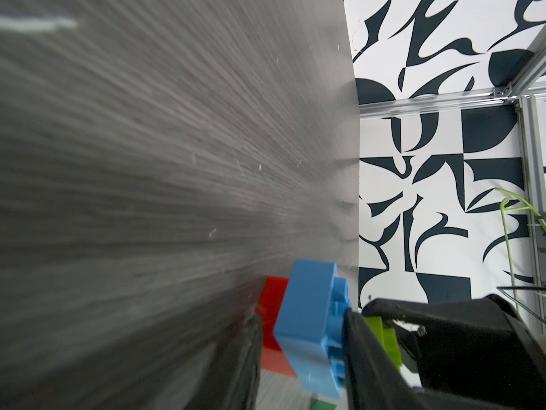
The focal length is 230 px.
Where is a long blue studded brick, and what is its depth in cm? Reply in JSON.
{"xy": [315, 302], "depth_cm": 8.4}
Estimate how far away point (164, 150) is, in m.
0.061
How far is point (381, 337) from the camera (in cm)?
11.5
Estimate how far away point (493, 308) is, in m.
0.135
